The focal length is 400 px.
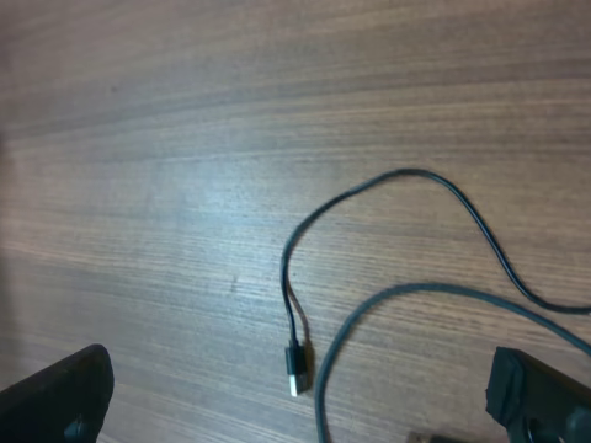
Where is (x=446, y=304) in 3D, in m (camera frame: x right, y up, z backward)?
(0.086, -0.047, -0.226)

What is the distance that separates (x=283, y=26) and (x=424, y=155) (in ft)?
0.542

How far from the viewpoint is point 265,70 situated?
1.055 feet

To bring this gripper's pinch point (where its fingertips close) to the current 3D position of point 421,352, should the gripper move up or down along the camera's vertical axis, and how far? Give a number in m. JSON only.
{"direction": "down", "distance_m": 0.040}

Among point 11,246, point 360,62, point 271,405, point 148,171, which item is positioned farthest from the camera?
point 11,246

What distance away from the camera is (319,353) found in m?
0.251

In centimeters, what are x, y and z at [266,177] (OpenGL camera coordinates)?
(-2.1, 3.2, -29.7)

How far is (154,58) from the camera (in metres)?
0.383

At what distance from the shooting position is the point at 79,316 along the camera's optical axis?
1.138 feet

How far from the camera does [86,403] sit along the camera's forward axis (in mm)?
85

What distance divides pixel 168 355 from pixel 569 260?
26.9cm

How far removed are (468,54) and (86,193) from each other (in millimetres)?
343

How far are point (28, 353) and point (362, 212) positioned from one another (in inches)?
12.90

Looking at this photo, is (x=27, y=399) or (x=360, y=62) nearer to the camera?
(x=27, y=399)

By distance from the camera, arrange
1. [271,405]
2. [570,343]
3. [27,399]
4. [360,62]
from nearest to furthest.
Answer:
[27,399] → [570,343] → [271,405] → [360,62]

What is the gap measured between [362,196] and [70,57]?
15.08 inches

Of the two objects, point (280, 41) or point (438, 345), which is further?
point (280, 41)

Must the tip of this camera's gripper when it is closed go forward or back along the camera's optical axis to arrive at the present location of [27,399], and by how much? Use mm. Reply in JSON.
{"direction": "back", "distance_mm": 26}

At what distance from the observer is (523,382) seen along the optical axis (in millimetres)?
82

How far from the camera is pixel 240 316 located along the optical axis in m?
0.280

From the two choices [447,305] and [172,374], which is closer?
[447,305]

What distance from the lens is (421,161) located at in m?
0.250

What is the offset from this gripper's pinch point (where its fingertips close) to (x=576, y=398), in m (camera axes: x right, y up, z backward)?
(0.046, 0.004, 0.028)

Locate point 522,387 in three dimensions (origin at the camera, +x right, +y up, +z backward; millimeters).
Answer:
(48, -35, -83)

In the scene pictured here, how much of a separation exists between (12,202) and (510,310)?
47.3cm

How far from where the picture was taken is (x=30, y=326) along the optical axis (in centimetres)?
37.2

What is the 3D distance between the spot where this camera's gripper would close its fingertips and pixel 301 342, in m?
0.168
